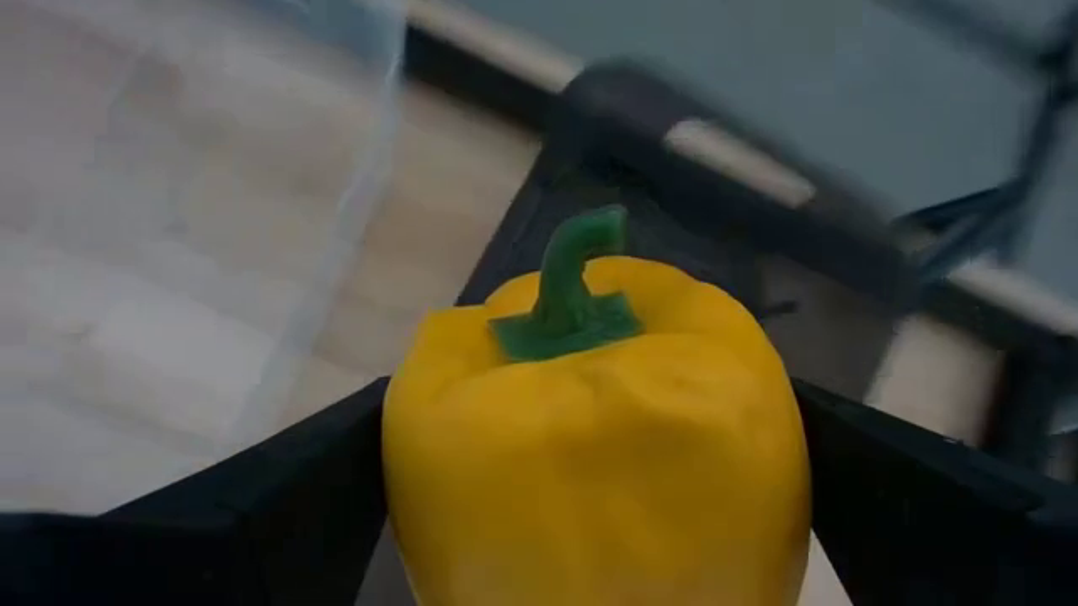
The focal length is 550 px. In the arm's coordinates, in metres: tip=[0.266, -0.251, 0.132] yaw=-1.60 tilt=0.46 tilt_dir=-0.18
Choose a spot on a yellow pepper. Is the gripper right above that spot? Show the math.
Yellow pepper: at (600, 440)
Spot straight below the gripper: (598, 399)
Error right in the picture ≈ -0.006 m
Error up in the picture ≈ -0.002 m
Picture right, in the arm's axes = (cos(yaw), sin(yaw)) = (cos(-1.60), sin(-1.60)) = (-0.029, -1.000)
Picture up, in the arm's axes = (-sin(yaw), cos(yaw)) = (1.000, -0.029)
Move = error right × picture right + error up × picture up = -0.006 × (-0.029, -1.000) + (-0.002) × (1.000, -0.029) = (-0.002, 0.006) m
Goal = tip + move = (0.266, -0.251) + (-0.002, 0.006) = (0.264, -0.245) m
Length of the move = √((-0.002)² + 0.006²) = 0.006 m
Lined up (within 0.02 m)? 0.006 < 0.02, so yes
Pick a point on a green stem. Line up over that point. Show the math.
Green stem: at (573, 288)
Spot straight below the gripper: (598, 399)
Error right in the picture ≈ -0.008 m
Error up in the picture ≈ 0.020 m
Picture right, in the arm's axes = (cos(yaw), sin(yaw)) = (cos(-1.60), sin(-1.60)) = (-0.029, -1.000)
Picture up, in the arm's axes = (-sin(yaw), cos(yaw)) = (1.000, -0.029)
Move = error right × picture right + error up × picture up = -0.008 × (-0.029, -1.000) + 0.020 × (1.000, -0.029) = (0.020, 0.007) m
Goal = tip + move = (0.266, -0.251) + (0.020, 0.007) = (0.286, -0.244) m
Length of the move = √(0.020² + 0.007²) = 0.021 m
Already lined up (within 0.02 m)? 0.021 ≥ 0.02, so no
